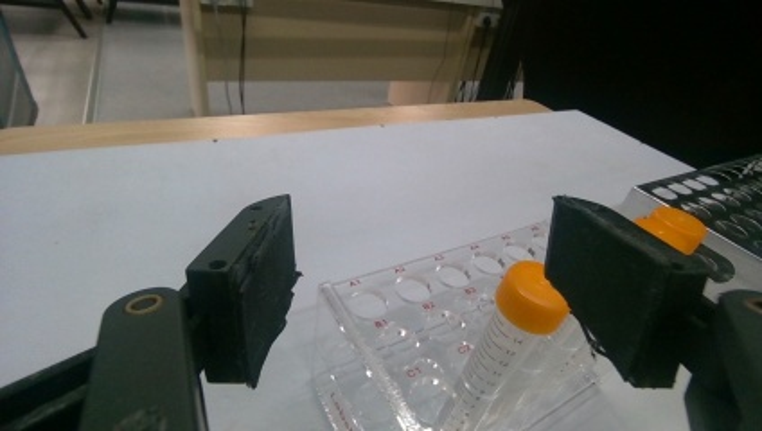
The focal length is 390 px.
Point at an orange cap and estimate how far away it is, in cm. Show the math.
Position in the image: (531, 300)
Edge pixels: (509, 269), (549, 331)
Size in pixels = √((549 − 509)² + (331 − 269)²) = 74 px
Physical size ≈ 2.2 cm
Depth = focal length × physical size / size in pixels = 390 × 2.2 / 74 = 11.6 cm
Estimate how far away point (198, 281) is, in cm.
6.8
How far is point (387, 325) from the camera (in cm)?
16.1
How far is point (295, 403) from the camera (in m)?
0.198
